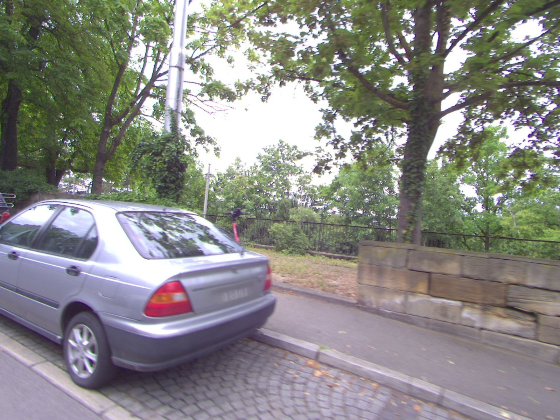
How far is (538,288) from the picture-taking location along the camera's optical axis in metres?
3.76

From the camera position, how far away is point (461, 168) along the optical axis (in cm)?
904

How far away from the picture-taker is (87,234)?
9.66 feet

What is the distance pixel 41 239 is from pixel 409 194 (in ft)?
15.8

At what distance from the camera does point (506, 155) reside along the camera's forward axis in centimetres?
859

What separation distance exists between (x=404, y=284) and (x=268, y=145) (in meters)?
34.7

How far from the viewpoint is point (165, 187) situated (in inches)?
321

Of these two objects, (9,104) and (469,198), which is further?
(469,198)

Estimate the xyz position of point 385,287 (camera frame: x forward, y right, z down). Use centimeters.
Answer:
(473, 148, 104)

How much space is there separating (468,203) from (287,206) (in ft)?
50.7

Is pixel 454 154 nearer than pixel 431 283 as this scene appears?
No

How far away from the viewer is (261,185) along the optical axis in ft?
111

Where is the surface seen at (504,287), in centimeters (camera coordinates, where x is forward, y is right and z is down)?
(394, 264, 88)

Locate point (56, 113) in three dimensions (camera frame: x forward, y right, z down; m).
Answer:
(13.74, -8.58, -3.58)

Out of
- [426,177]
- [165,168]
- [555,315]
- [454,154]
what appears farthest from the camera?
[454,154]

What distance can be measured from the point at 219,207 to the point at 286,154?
29.7 feet

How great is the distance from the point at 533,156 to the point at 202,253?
8.68 metres

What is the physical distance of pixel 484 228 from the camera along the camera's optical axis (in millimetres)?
28304

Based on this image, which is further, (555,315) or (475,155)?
(475,155)

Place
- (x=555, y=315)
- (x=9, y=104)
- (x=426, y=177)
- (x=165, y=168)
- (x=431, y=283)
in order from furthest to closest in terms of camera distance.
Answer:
(x=9, y=104) > (x=165, y=168) > (x=426, y=177) > (x=431, y=283) > (x=555, y=315)

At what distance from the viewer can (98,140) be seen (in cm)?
1342

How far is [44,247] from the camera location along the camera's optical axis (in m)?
3.28

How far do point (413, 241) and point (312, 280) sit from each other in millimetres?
2016
